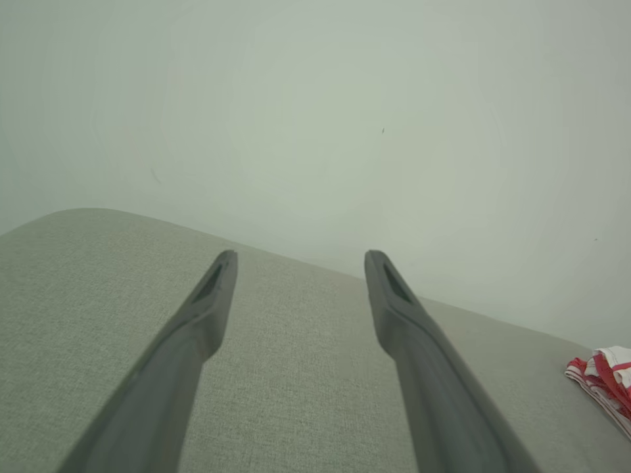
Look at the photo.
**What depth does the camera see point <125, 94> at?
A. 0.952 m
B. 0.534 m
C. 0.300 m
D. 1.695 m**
B

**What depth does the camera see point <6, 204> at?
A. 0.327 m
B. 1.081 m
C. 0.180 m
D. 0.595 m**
D

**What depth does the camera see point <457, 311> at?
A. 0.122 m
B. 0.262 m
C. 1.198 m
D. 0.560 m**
D

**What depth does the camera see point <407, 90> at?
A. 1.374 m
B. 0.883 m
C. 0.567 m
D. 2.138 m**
C

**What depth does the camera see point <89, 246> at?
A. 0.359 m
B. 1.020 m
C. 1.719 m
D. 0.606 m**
A

